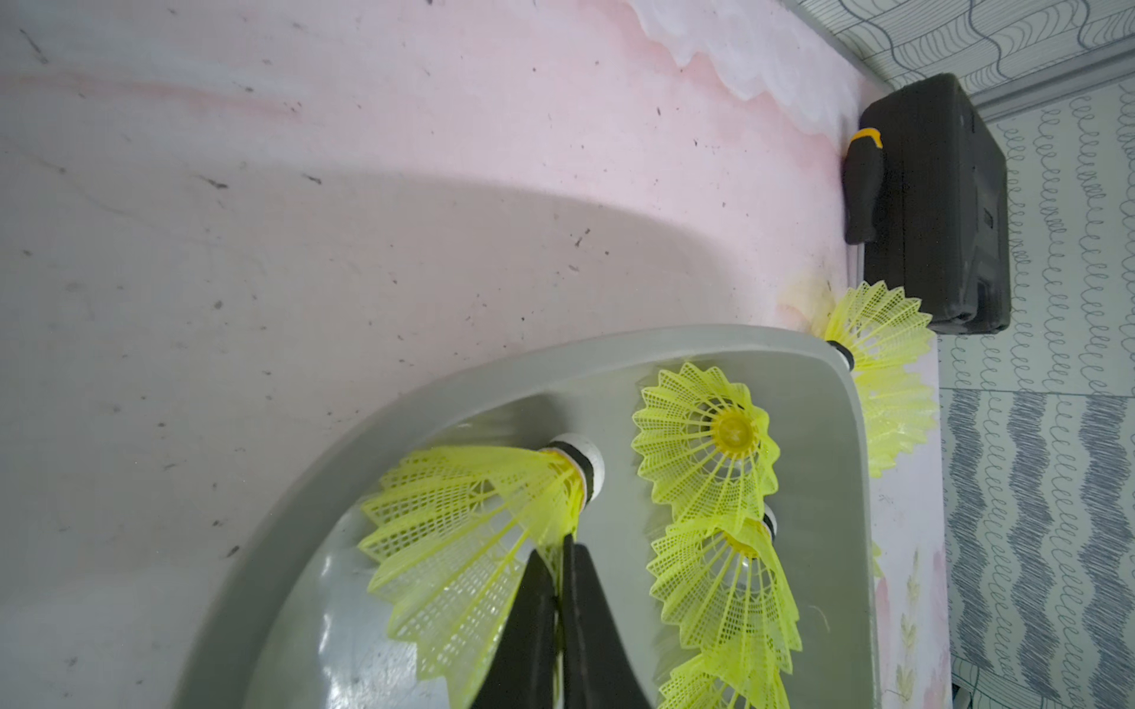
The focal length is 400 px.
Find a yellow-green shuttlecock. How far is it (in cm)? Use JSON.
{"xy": [703, 444], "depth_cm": 17.8}
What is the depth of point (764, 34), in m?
0.269
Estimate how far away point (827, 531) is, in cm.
20.5
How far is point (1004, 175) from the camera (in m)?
0.423
